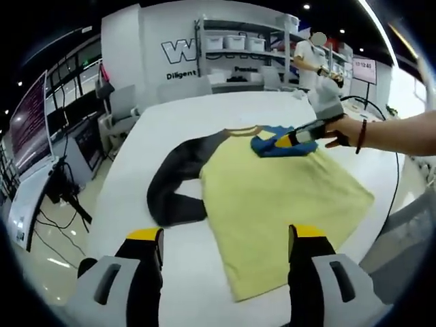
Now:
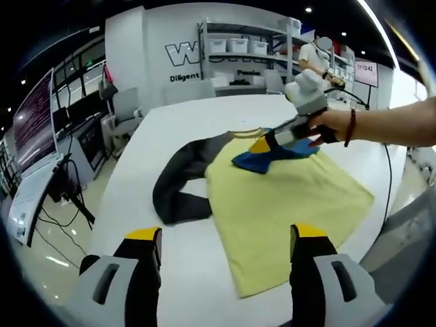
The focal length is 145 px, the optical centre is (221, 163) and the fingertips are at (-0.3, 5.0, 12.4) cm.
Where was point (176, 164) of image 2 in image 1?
[170, 164]
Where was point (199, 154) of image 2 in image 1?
[194, 154]
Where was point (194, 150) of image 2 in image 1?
[189, 149]
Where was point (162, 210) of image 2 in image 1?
[156, 211]
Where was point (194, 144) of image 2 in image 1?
[189, 144]
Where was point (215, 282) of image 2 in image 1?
[211, 285]
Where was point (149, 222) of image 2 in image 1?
[144, 223]
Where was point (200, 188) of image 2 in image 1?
[195, 189]
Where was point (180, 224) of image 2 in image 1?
[175, 226]
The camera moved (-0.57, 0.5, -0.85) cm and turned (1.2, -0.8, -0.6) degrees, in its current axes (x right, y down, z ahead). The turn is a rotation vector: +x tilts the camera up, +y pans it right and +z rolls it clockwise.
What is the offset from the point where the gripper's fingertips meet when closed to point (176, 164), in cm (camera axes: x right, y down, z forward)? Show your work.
Same point in image 1: (170, 164)
Lens distortion: small
Without the rotation = (170, 164) rotated by (-1.2, 0.8, 0.6) degrees = (172, 167)
Parallax in x = 172 - 176 = -4 px, too small to triangulate
Estimated depth ≈ 29.5 cm
Right of the camera ≈ -9.5 cm
Down from the camera ≈ 0.2 cm
From the fingertips = (right, down, depth) - fingertips = (-9.5, 0.2, 29.5) - (-0.3, 5.0, 12.4) = (-9.2, -4.8, 17.1) cm
Would closing now pinch that exact spot? no
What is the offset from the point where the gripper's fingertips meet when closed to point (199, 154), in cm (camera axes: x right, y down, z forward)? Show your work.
Same point in image 1: (194, 154)
Lens distortion: small
Without the rotation = (194, 154) rotated by (-1.2, 0.8, 0.6) degrees = (196, 157)
Parallax in x = 196 - 199 = -3 px, too small to triangulate
Estimated depth ≈ 36.1 cm
Right of the camera = (x - centre x) * depth / focal length = (199 - 221) * 36.1 / 145 = -5.5 cm
Down from the camera = (y - centre y) * depth / focal length = (154 - 163) * 36.1 / 145 = -2.2 cm
From the fingertips = (right, down, depth) - fingertips = (-5.5, -2.2, 36.1) - (-0.3, 5.0, 12.4) = (-5.2, -7.2, 23.7) cm
Would closing now pinch that exact spot? no
